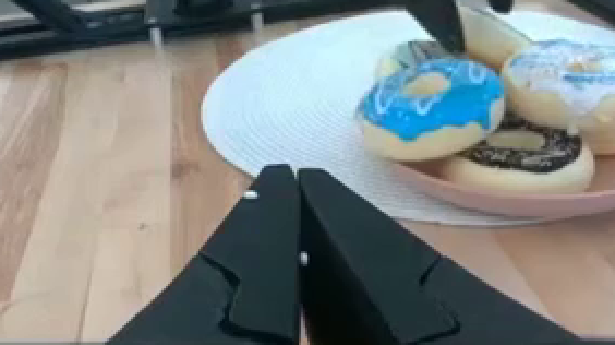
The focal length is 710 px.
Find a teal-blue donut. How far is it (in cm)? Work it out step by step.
Position in the image: (411, 114)
Edge pixels: (358, 109), (502, 89)
Apparent size = √((502 - 358)² + (109 - 89)²) = 145 px
Physical size ≈ 8.1 cm
Depth = focal length × physical size / apparent size = 710 × 8.1 / 145 = 39.7 cm
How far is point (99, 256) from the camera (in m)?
0.406
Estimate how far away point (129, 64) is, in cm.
68.8
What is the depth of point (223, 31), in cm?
74.1
